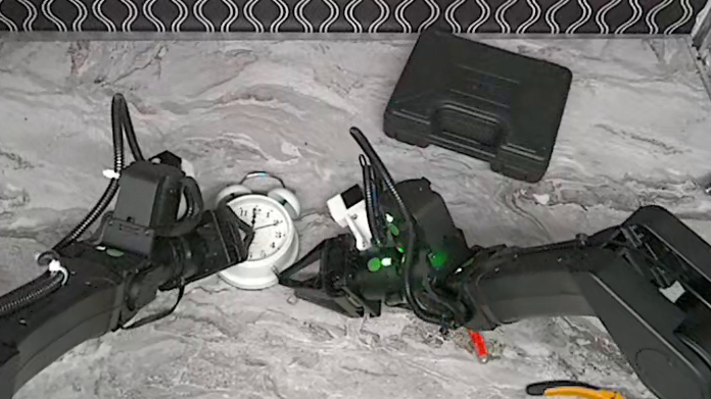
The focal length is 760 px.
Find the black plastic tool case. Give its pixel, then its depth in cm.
(455, 94), 108.4 cm
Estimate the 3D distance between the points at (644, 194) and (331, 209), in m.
0.452
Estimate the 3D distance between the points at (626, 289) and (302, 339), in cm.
46.8
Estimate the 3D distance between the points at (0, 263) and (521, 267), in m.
0.664
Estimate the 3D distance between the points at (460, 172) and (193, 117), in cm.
39.5
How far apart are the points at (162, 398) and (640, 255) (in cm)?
55.3
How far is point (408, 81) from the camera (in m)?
1.104
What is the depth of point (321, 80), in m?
1.177
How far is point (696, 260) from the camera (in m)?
0.552
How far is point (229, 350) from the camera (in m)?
0.909
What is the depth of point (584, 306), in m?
0.566
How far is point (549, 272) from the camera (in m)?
0.615
